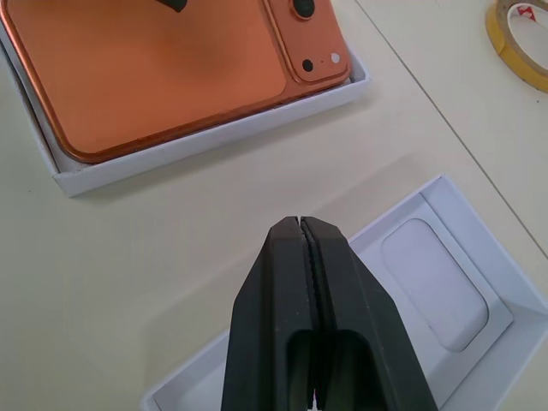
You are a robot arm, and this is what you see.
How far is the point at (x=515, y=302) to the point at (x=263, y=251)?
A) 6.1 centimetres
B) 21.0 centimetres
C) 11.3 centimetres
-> B
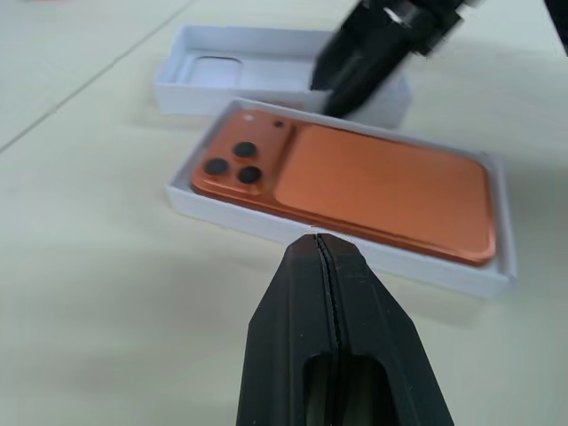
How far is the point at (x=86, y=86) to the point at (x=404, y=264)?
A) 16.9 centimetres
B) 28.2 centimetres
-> B
